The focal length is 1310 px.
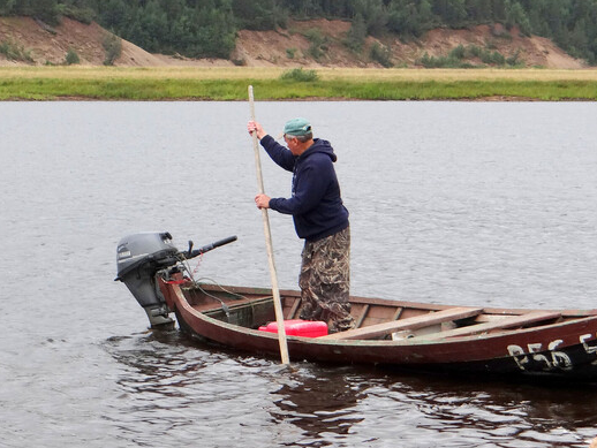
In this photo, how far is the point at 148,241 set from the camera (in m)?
16.5

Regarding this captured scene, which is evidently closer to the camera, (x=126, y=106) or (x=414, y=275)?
(x=414, y=275)

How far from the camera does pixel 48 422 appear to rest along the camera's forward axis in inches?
487

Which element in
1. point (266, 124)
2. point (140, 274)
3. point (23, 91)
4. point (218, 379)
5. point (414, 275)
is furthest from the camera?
point (23, 91)

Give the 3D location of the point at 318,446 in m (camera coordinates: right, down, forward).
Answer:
(0.18, 1.94, 11.41)

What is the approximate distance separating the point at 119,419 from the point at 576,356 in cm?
438

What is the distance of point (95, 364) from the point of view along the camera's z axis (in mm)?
14879

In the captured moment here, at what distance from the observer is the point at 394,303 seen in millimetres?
15134

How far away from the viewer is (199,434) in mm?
11736

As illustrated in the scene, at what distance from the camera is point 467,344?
13.0 metres

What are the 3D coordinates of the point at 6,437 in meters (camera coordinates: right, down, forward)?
(-2.61, 1.91, 11.85)

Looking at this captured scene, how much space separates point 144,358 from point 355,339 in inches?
106

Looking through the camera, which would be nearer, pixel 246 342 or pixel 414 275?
pixel 246 342

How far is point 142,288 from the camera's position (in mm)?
16519

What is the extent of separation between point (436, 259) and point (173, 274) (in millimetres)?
7539

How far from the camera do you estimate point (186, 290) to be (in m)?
16.5

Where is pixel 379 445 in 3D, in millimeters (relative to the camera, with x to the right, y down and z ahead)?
(705, 1922, 11338)

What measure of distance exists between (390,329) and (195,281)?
3573 millimetres

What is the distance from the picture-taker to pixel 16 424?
12291 millimetres

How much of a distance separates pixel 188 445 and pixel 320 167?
367cm

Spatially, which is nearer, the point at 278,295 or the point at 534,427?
the point at 534,427

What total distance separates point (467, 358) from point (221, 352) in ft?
11.1

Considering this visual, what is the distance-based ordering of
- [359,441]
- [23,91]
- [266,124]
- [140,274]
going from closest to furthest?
[359,441] < [140,274] < [266,124] < [23,91]
